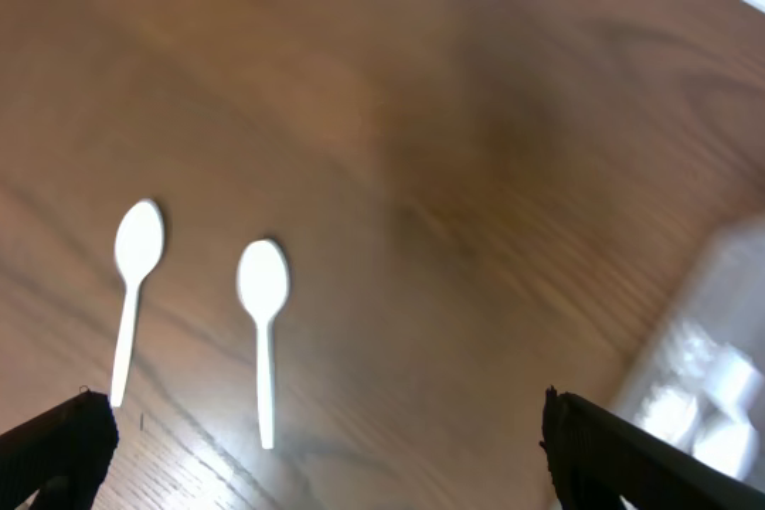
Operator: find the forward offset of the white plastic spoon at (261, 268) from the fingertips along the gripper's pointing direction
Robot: 0.269 m
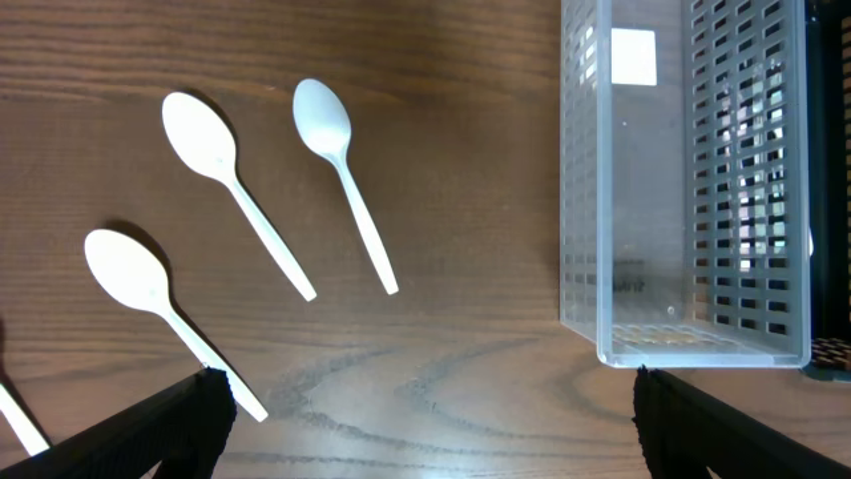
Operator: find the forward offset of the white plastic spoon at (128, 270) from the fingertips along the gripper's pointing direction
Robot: 0.178 m
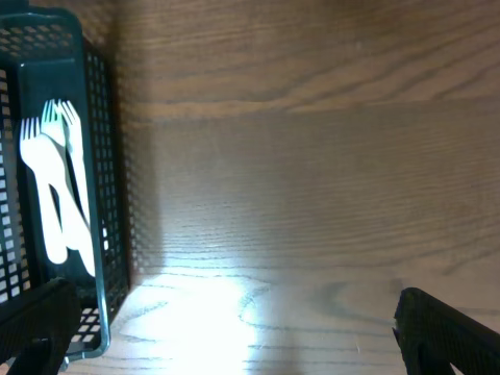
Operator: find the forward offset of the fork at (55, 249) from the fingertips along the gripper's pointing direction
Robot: 0.229 m
